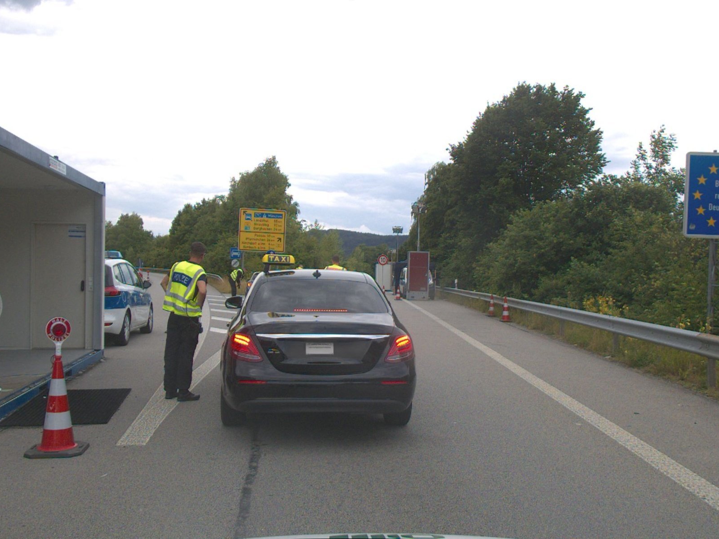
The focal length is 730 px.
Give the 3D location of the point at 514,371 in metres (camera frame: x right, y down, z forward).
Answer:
(2.40, 1.50, 11.26)

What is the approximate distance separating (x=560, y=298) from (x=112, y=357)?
12.9 metres

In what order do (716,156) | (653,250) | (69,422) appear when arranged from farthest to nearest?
(653,250)
(716,156)
(69,422)

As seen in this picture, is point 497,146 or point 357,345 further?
point 497,146

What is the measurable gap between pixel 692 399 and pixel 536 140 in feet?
108

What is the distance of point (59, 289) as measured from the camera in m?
12.0

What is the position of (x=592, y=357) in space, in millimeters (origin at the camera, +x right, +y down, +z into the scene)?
(4268, 1541, 13367)

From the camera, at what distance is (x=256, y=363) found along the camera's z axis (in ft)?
19.9

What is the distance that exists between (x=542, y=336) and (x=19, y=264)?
39.2 ft

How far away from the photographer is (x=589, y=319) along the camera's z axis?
1580cm

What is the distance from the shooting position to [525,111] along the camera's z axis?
41440 millimetres

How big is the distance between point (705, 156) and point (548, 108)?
29885 millimetres

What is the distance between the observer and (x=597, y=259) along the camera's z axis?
23.6m

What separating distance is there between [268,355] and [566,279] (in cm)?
1815

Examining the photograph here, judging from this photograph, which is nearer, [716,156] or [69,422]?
[69,422]

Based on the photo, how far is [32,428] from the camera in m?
6.89

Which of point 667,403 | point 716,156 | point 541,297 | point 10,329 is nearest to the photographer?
point 667,403

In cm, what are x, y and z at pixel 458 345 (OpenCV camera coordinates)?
(205, 149, 1510)

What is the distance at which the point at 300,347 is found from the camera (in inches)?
245

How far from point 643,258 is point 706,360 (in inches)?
407

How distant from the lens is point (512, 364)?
39.4 ft

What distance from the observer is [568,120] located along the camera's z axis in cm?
4299

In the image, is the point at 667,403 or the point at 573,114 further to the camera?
the point at 573,114
